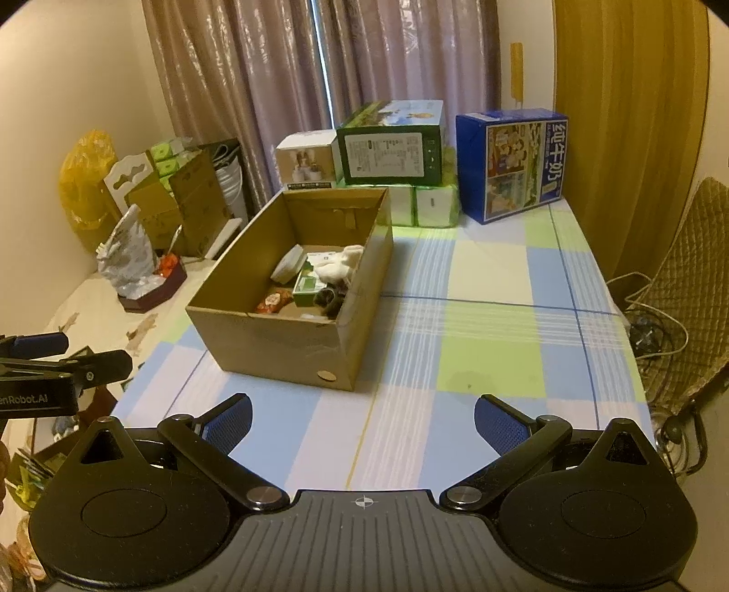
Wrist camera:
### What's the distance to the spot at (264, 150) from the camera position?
1.658 m

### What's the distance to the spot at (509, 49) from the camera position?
0.884 m

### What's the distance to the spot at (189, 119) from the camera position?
1.615 m

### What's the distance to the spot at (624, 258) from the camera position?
0.837 m

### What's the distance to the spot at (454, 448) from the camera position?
0.362 m

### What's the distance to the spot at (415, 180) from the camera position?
0.632 m

